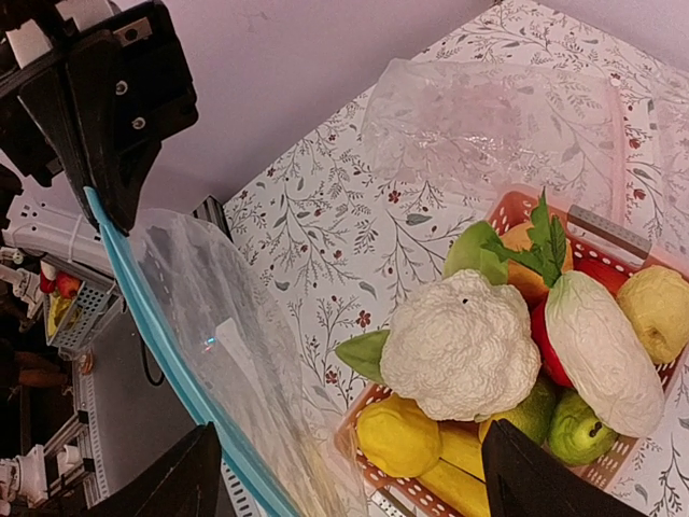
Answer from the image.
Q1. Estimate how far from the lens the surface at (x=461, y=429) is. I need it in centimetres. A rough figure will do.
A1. 30 cm

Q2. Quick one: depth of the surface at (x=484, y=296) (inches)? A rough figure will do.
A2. 9 in

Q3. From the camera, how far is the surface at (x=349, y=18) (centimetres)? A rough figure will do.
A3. 54 cm

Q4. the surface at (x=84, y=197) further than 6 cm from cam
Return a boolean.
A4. True

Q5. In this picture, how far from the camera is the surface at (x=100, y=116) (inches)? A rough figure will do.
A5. 4 in

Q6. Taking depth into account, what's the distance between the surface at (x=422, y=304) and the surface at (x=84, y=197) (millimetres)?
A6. 213 mm

